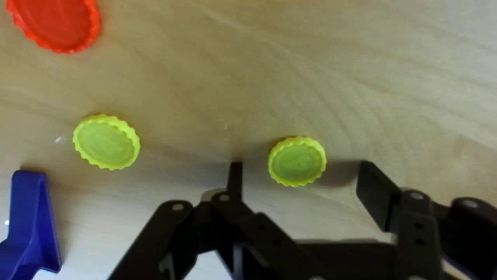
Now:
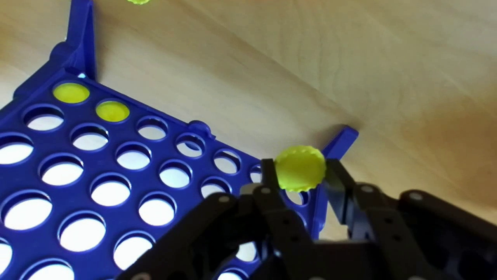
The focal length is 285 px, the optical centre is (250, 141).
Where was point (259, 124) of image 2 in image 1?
hidden
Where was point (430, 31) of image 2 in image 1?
out of view
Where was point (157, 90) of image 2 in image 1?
hidden
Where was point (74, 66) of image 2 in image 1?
[26, 263]
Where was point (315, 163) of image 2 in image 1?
moved
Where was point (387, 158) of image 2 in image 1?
hidden
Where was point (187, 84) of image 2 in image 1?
hidden
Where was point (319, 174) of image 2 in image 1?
moved
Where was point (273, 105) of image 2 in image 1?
hidden
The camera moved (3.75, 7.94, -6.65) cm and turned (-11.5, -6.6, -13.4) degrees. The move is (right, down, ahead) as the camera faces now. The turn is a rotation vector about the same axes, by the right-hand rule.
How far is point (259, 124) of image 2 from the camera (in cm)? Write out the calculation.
In image 1: hidden, so can't triangulate
Estimated depth ≈ 30.5 cm
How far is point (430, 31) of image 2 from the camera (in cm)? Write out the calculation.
In image 1: out of view, so can't triangulate
Estimated depth ≈ 20.2 cm
